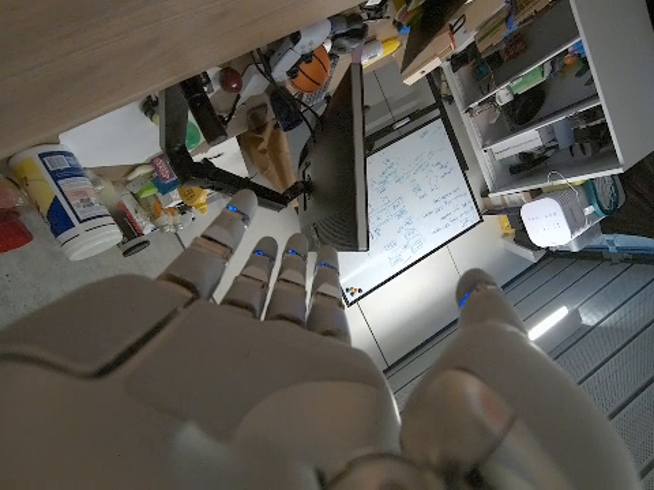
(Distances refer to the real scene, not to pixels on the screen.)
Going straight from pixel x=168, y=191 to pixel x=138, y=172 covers 104 mm.
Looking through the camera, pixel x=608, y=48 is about 1349 mm away.
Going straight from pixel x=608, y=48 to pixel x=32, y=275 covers 2293 mm.
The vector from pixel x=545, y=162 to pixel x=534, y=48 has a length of 758 mm.
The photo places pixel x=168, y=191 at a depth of 1078 mm.
